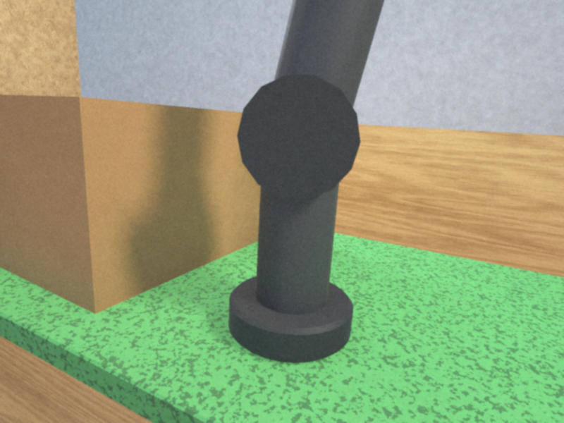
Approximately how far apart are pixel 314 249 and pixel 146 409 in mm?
188

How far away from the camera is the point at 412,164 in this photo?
868 millimetres

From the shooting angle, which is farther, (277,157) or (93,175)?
(93,175)

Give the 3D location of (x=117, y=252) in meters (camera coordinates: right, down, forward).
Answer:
(-0.179, 0.044, 0.391)

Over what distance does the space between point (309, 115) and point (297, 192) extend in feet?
0.20

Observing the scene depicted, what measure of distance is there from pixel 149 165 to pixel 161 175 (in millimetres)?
23

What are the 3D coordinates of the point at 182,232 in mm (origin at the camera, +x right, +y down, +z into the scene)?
(-131, 27, 472)

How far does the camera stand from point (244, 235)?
60.3 cm

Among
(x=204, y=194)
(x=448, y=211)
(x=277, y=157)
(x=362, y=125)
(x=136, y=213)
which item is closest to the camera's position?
(x=277, y=157)

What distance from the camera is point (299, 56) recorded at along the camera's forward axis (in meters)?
0.28

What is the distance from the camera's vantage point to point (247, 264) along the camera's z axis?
535mm

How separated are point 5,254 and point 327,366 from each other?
430 mm

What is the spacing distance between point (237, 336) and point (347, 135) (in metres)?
0.21

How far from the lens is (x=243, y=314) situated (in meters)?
0.33

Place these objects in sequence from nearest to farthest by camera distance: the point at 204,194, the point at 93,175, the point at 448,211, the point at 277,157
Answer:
the point at 277,157, the point at 93,175, the point at 204,194, the point at 448,211

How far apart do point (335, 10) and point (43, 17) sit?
2.13 meters

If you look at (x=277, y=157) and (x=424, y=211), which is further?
(x=424, y=211)

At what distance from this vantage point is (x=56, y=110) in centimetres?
34.9

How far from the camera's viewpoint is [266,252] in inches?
13.06

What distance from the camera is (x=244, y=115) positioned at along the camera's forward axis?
28.3 centimetres

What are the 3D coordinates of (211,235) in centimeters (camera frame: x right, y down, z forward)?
(-10.4, 3.6, 52.6)

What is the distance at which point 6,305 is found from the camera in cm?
38.6

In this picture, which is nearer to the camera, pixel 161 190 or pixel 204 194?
pixel 161 190
